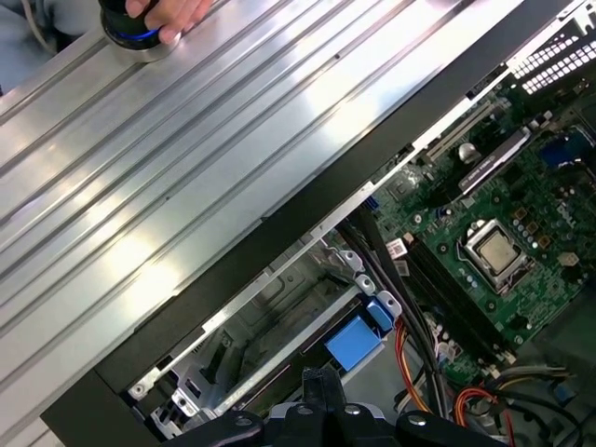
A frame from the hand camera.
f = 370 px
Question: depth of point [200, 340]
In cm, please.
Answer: 19.7 centimeters

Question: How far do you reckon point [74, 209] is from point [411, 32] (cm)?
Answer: 39.1 centimeters

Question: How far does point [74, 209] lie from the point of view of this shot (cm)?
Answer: 35.8 centimeters

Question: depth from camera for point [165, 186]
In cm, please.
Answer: 36.5 centimeters

